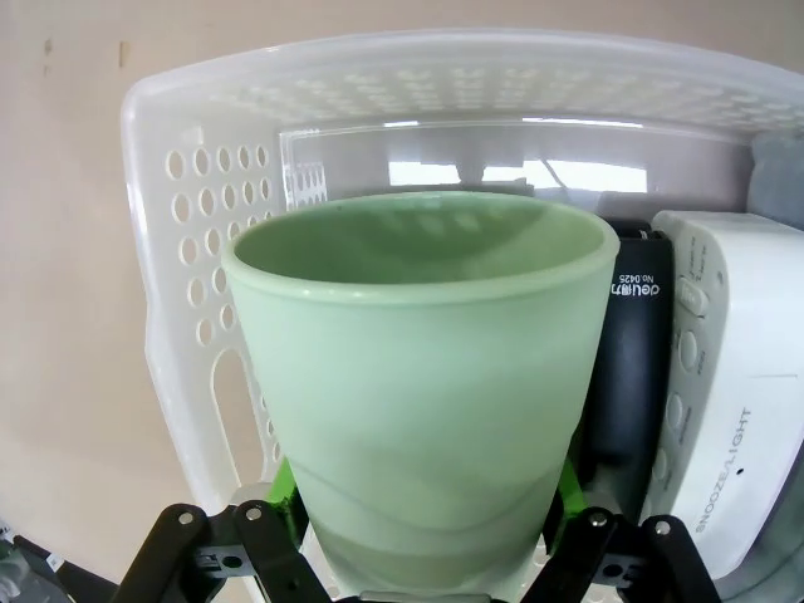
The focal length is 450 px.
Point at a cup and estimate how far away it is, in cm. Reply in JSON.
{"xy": [422, 325], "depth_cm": 6.0}
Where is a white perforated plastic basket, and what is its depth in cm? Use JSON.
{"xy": [612, 124], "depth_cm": 14.0}
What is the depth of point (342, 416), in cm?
7.2
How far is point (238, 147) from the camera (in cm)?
13.3
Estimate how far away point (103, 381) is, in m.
0.220
